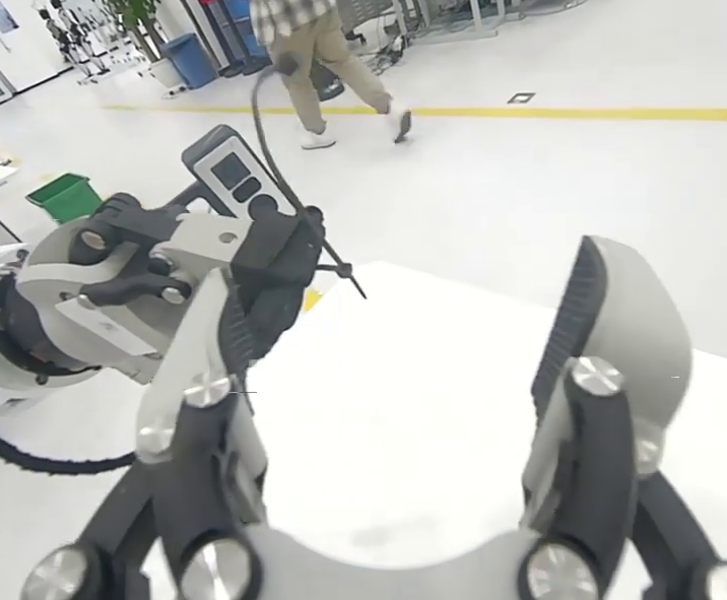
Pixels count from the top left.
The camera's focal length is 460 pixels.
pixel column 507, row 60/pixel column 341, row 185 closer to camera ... pixel column 341, row 185
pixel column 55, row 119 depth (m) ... 6.03
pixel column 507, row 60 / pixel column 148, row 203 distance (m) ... 2.53
